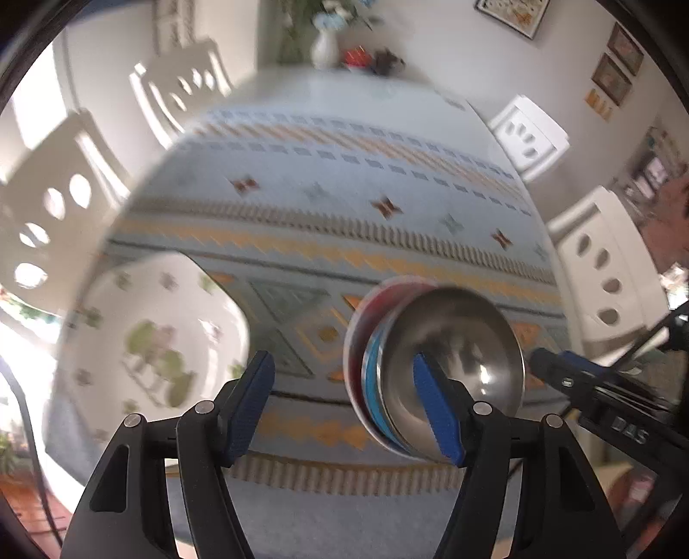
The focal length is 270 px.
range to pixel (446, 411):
7.7 cm
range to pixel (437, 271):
31.1 cm
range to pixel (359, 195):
35.5 cm
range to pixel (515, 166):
61.9 cm
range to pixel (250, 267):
27.4 cm
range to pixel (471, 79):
70.5 cm
